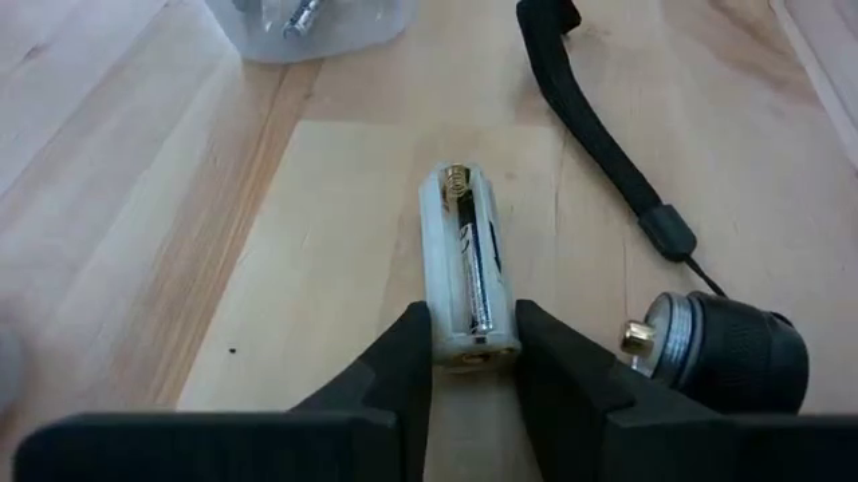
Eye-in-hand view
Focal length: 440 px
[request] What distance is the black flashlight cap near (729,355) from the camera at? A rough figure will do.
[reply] Approx. 8 cm
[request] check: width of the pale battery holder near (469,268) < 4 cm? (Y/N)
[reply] Y
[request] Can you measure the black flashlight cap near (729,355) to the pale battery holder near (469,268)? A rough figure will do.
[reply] Approx. 6 cm
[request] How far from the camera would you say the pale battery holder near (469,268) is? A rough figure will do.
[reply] Approx. 10 cm
